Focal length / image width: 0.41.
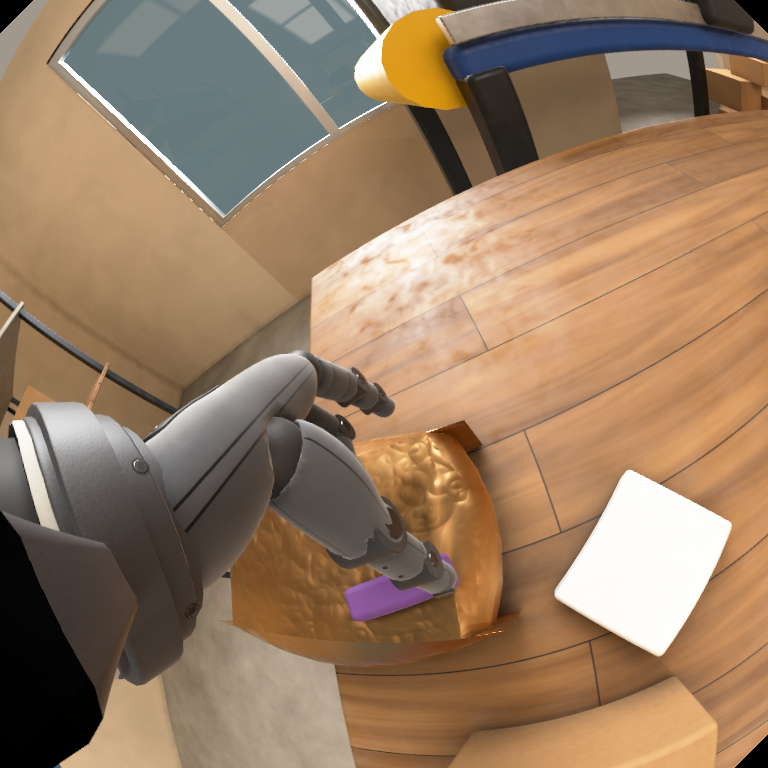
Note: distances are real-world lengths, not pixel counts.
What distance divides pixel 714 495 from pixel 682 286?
203 millimetres

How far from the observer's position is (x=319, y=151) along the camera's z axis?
1.39m

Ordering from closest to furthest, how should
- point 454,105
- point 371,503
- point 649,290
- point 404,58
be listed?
point 371,503 < point 649,290 < point 404,58 < point 454,105

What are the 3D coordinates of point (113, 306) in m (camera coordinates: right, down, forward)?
(-2.175, -0.623, 1.803)

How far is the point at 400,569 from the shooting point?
0.10 meters

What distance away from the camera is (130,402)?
2120 millimetres

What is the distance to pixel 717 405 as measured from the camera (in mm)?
149

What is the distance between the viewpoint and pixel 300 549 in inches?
8.73

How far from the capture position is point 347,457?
93 millimetres

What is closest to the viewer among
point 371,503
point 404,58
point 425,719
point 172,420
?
point 172,420

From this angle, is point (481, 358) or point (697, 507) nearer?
point (697, 507)

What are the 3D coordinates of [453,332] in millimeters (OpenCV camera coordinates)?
(74, -55, 327)

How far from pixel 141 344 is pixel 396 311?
2.81m

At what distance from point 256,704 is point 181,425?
180.7cm

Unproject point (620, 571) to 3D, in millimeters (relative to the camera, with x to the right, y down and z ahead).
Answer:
(149, 118, 133)

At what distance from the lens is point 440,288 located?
369 millimetres

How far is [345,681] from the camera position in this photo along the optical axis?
0.635ft

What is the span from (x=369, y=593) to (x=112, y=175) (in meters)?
2.35

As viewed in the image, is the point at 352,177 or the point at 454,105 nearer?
the point at 454,105

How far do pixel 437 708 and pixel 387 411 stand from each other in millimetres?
250

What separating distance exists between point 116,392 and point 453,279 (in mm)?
2913

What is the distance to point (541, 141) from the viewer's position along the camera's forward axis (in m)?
1.40

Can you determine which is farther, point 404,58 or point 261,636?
point 404,58
